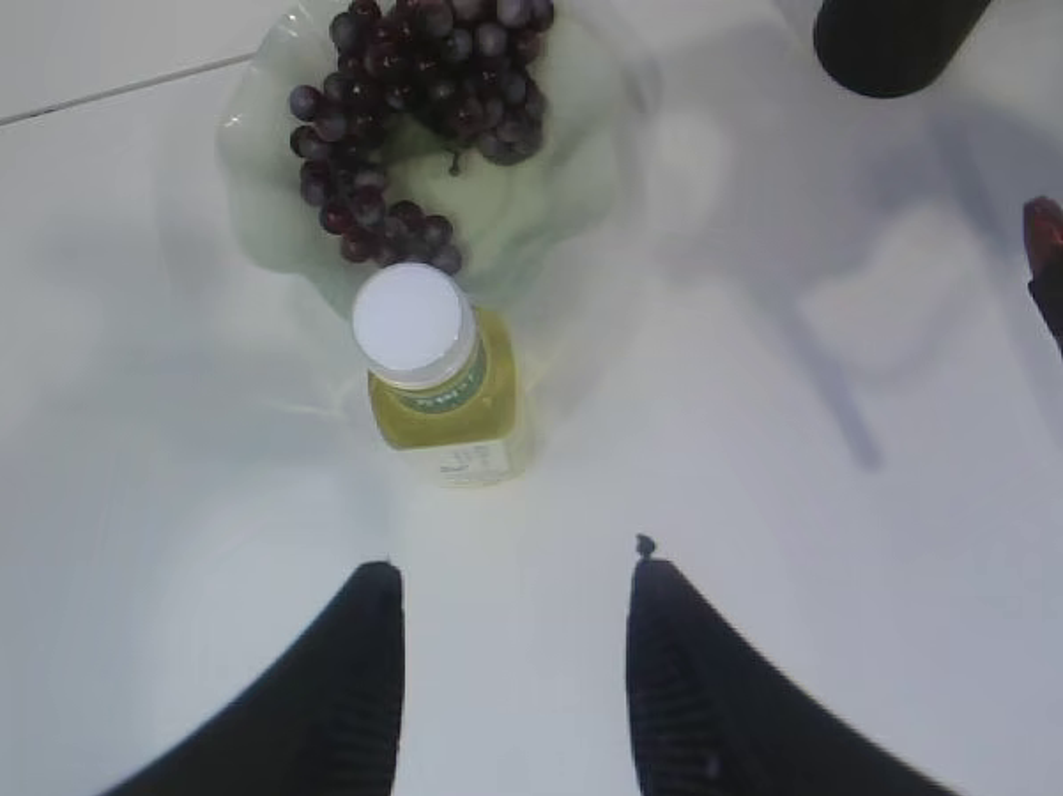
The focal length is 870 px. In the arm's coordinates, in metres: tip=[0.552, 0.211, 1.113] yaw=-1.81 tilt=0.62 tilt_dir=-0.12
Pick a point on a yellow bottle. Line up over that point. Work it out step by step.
Yellow bottle: at (448, 407)
Where the gripper would land: (558, 616)
Offset right in the image ≈ -0.039 m
Offset up in the image ≈ 0.077 m
Image right, in the arm's axes = (cos(yaw), sin(yaw)) = (cos(-1.81), sin(-1.81)) = (-0.237, -0.972)
Image up, in the arm's axes = (-sin(yaw), cos(yaw)) = (0.972, -0.237)
Move = offset right × image right + offset up × image up = -0.039 × (-0.237, -0.972) + 0.077 × (0.972, -0.237) = (0.084, 0.020) m
Target = tip + move = (0.552, 0.211) + (0.084, 0.020) = (0.636, 0.231) m
Distance to move = √(0.084² + 0.020²) = 0.086 m
Lined up before moving (within 0.02 m)? 0.086 ≥ 0.02, so no
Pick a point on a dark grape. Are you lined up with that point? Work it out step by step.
Dark grape: at (306, 98)
Where the gripper would land: (558, 616)
Offset right in the image ≈ -0.135 m
Offset up in the image ≈ 0.273 m
Image right, in the arm's axes = (cos(yaw), sin(yaw)) = (cos(-1.81), sin(-1.81)) = (-0.237, -0.972)
Image up, in the arm's axes = (-sin(yaw), cos(yaw)) = (0.972, -0.237)
Move = offset right × image right + offset up × image up = -0.135 × (-0.237, -0.972) + 0.273 × (0.972, -0.237) = (0.297, 0.067) m
Target = tip + move = (0.552, 0.211) + (0.297, 0.067) = (0.849, 0.278) m
Distance to move = √(0.297² + 0.067²) = 0.304 m
Lined up (within 0.02 m)? 0.304 ≥ 0.02, so no
